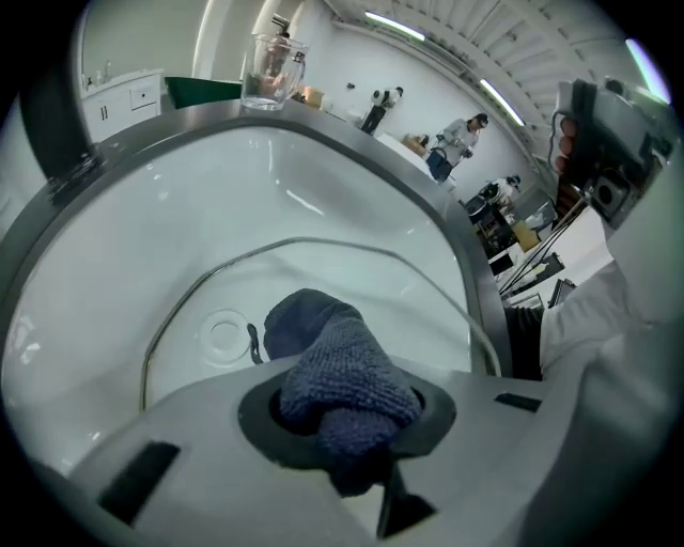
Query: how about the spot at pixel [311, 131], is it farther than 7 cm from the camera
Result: yes
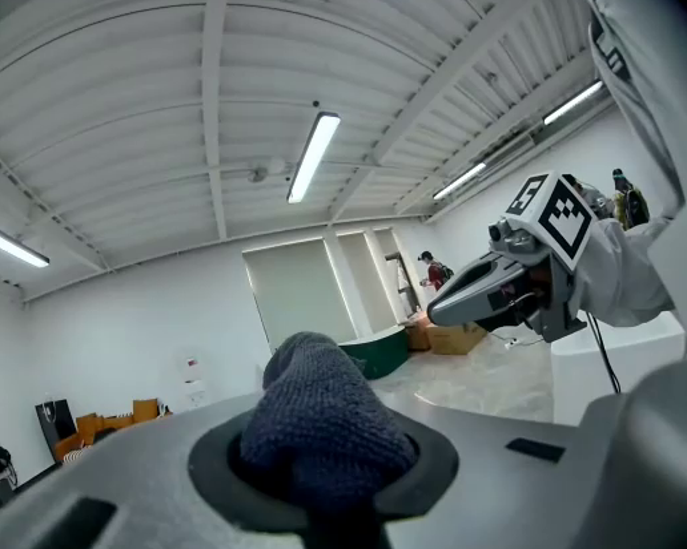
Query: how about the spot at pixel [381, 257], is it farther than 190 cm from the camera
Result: yes
